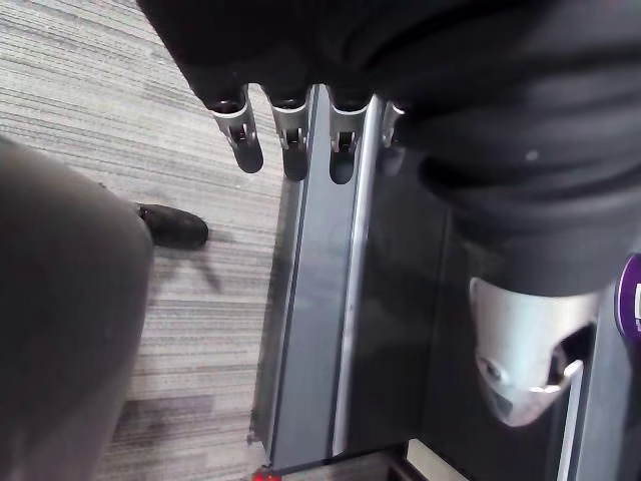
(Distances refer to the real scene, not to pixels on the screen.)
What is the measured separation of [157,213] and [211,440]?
416mm

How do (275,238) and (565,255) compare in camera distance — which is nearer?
(565,255)

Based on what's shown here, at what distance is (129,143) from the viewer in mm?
500

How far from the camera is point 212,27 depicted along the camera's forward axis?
0.066 meters

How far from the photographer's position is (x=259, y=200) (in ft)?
1.944

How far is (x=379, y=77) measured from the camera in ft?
0.202

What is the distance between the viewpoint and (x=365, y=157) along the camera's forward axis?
0.512 m

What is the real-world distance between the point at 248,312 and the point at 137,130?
366 millimetres

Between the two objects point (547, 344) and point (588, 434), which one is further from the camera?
point (588, 434)

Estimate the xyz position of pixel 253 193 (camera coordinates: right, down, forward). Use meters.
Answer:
(-0.146, -0.108, 0.587)

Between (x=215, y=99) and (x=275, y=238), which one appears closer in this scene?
(x=215, y=99)

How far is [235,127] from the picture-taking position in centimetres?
12.7

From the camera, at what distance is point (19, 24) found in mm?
435

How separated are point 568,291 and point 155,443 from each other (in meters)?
0.654

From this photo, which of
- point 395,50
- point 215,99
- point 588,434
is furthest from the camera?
point 588,434

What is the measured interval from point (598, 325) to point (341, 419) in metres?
0.411

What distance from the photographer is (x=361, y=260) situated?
52.0 centimetres

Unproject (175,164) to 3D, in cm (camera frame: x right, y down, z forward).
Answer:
(-26.7, -14.7, 52.9)

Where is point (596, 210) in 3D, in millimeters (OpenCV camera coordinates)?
(50, -7, 57)

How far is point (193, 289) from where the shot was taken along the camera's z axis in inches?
21.36

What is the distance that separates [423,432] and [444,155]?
2.147 ft

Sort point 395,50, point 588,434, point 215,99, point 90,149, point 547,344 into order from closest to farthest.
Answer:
point 395,50 → point 547,344 → point 215,99 → point 588,434 → point 90,149
